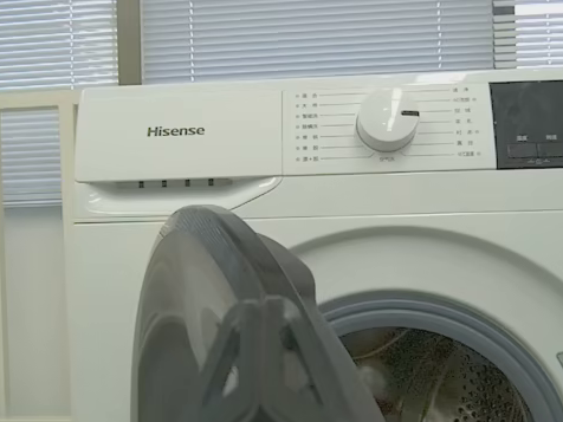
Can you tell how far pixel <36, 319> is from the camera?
about 117.1 cm
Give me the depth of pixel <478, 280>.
about 50.0 cm
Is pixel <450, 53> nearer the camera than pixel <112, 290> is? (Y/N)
N
